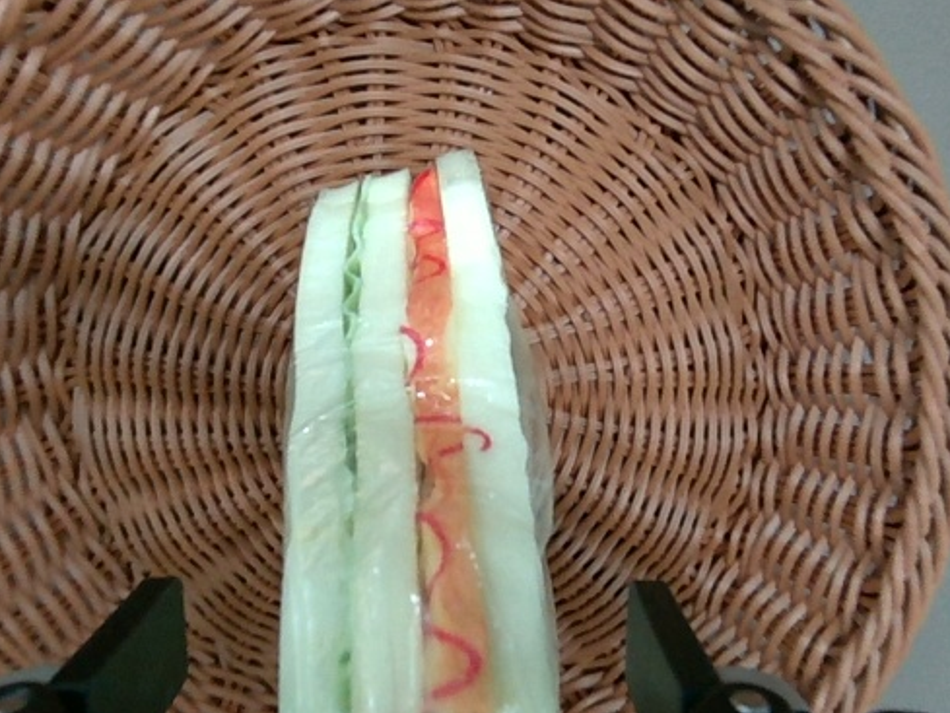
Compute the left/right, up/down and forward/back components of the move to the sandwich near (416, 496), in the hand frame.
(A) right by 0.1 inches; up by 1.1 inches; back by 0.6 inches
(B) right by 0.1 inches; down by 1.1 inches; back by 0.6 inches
A

